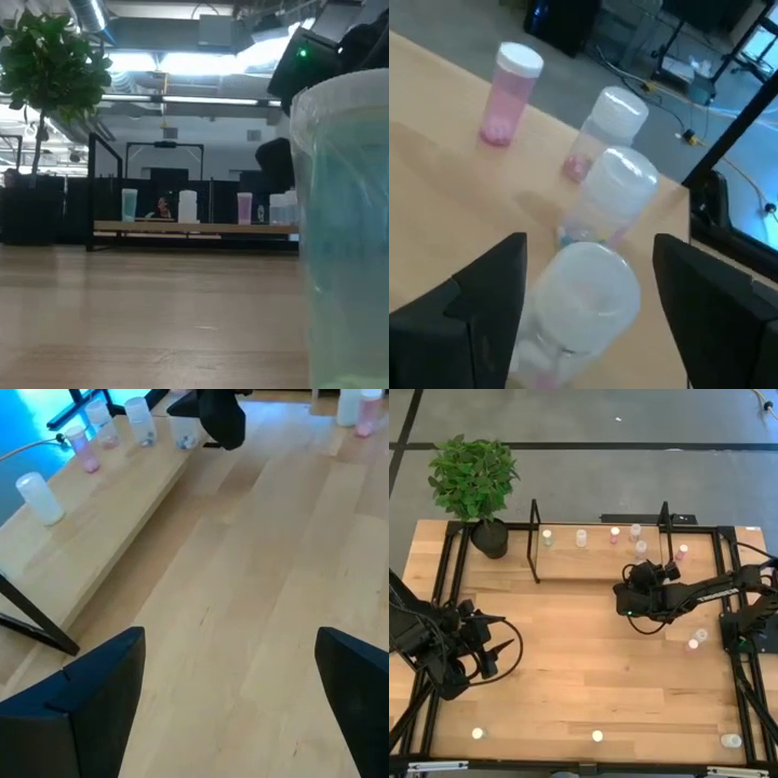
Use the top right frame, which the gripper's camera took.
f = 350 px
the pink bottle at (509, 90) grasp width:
24 millimetres
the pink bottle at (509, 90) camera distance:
218 millimetres
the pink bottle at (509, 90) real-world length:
65 millimetres
